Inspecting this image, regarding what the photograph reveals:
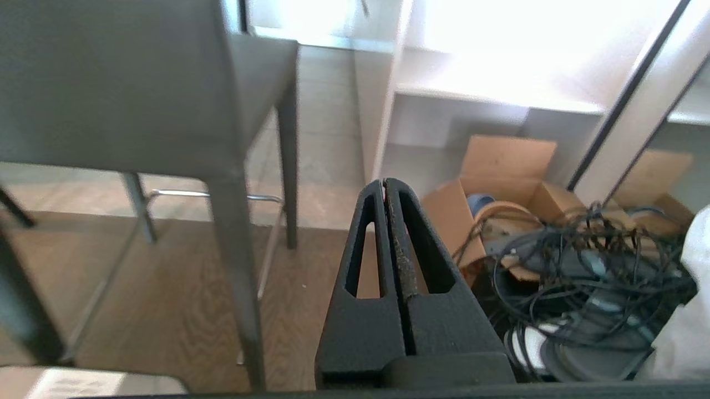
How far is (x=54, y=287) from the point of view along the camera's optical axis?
83.0 cm

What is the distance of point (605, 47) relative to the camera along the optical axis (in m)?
0.872

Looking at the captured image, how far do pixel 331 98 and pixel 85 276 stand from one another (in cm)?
124.0

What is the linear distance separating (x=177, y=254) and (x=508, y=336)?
810 mm

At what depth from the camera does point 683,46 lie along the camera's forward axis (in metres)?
0.714

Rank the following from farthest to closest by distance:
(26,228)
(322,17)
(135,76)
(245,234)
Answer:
(322,17)
(26,228)
(245,234)
(135,76)

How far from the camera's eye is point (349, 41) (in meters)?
2.349

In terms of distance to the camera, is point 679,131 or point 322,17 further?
point 322,17

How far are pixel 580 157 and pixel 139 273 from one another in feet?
3.899

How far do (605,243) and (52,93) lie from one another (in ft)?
2.935

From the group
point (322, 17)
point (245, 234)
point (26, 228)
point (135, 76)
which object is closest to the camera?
point (135, 76)

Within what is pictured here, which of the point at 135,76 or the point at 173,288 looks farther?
the point at 173,288

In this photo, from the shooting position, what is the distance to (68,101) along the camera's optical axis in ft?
1.011

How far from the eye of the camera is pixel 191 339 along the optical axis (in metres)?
0.775

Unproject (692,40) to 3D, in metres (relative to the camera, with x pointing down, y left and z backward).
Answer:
(-0.316, -0.662, -0.695)

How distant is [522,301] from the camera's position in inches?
22.49

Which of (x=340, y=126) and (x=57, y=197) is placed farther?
(x=340, y=126)

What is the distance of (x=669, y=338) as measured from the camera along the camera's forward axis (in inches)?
18.76

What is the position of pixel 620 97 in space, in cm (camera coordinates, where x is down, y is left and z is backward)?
(-24.7, -63.2, -84.1)

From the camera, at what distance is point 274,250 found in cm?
98.3

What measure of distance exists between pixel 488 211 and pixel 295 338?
570 mm

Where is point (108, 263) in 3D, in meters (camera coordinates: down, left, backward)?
(0.158, 0.628, -0.898)

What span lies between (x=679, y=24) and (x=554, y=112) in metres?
0.369
